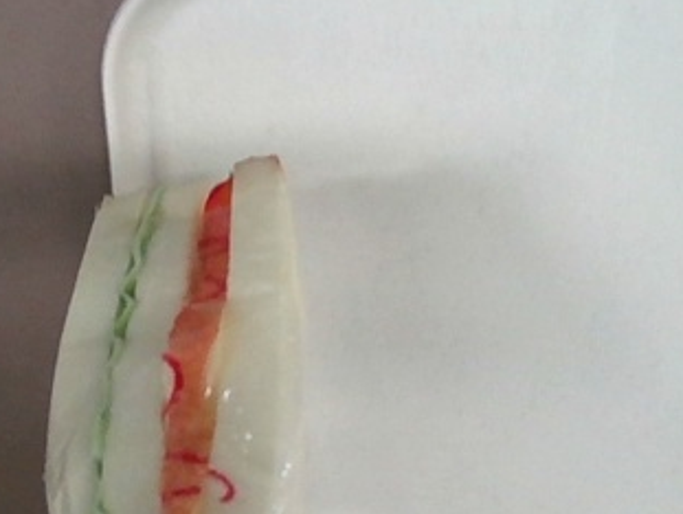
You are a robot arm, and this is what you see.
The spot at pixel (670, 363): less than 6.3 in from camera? No
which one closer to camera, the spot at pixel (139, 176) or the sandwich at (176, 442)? The sandwich at (176, 442) is closest.
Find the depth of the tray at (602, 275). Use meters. 0.27 m from the camera.
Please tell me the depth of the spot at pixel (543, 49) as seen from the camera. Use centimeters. Close to 26 cm.
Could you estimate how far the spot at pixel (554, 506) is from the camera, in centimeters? Estimated at 29 cm.
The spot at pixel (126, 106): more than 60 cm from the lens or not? No
